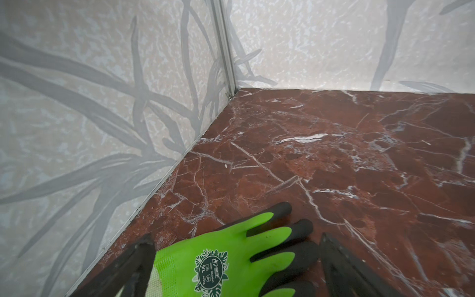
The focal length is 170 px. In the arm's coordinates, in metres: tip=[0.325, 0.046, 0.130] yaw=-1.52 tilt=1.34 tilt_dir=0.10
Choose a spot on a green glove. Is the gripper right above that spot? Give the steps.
Green glove: pixel (241, 260)
Where the gripper would land: (254, 291)
Error right in the picture: about -0.013 m
Error up in the picture: about 0.025 m
Picture right, in the arm's axes = (cos(yaw), sin(yaw)) = (cos(-1.52), sin(-1.52)) = (0.051, -0.999)
Picture up, in the arm's axes = (-sin(yaw), cos(yaw)) = (0.999, 0.051)
Move = error right * picture right + error up * picture up = -0.013 * (0.051, -0.999) + 0.025 * (0.999, 0.051) = (0.024, 0.014) m
Target = tip + move = (0.325, 0.046) + (0.024, 0.014) = (0.349, 0.060) m
Length of the move = sqrt(0.024^2 + 0.014^2) = 0.028 m
Lined up (within 0.02 m)? 0.028 >= 0.02, so no
